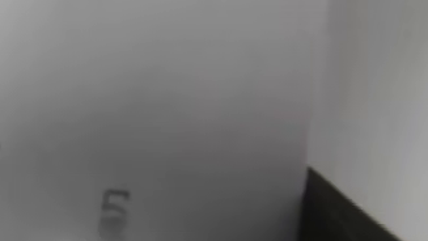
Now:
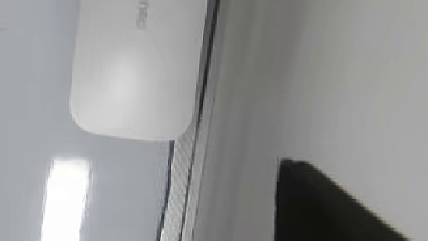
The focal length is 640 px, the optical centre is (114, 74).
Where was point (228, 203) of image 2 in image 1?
out of view
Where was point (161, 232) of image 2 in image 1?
out of view
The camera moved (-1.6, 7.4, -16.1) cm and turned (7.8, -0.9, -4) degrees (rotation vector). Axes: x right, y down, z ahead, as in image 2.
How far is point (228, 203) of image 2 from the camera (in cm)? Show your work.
In image 1: out of view, so can't triangulate
Depth ≈ 35.1 cm
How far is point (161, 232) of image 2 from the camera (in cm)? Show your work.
In image 1: out of view, so can't triangulate
Depth ≈ 34.5 cm
